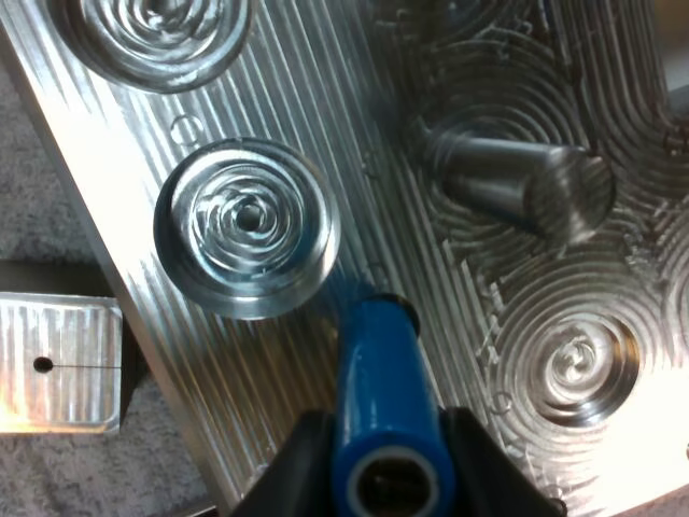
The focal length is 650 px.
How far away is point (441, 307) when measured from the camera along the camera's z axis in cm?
15.8

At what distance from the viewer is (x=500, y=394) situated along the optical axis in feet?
0.547

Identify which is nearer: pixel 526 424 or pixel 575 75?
pixel 575 75

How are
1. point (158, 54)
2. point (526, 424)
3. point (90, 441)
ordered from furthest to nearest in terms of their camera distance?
point (90, 441) → point (526, 424) → point (158, 54)

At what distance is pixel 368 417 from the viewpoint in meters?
0.092

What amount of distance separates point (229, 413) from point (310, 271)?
0.039m

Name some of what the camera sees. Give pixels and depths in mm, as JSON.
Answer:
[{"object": "empty round pocket", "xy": [245, 225], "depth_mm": 149}]

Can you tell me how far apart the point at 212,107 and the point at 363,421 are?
7.9 cm

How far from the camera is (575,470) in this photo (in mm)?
177

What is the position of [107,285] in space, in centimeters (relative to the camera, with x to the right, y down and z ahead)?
(-6.7, 0.5, 18.0)

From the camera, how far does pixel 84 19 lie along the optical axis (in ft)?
0.433

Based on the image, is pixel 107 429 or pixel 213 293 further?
pixel 107 429

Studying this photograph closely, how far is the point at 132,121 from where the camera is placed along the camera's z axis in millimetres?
136

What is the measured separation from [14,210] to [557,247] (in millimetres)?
149

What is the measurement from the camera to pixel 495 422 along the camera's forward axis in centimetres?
16.8

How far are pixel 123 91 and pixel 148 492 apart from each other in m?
0.139

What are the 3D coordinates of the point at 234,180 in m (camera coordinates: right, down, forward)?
(-0.026, -0.020, 0.145)

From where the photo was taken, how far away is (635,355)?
0.562ft
